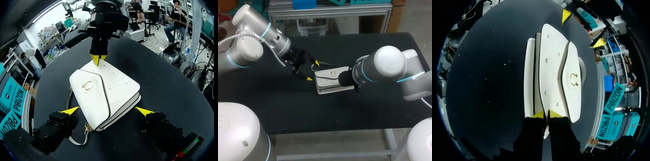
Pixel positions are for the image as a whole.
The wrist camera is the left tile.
> Which of the grey strap at [69, 100] and pixel [59, 113] is at the front, depth-wise?
Looks like pixel [59, 113].
> Depth ordering question: pixel [134, 27] in front of pixel [82, 23] relative to the camera? (Y/N)
Y.
> how far away is pixel [142, 120] from the camera in this shot
I need it in inches. No need to be exact.
That's 3 inches.
> How much distance separates the camera from pixel [120, 50] in inches? No need to be exact.
Roughly 14 inches.
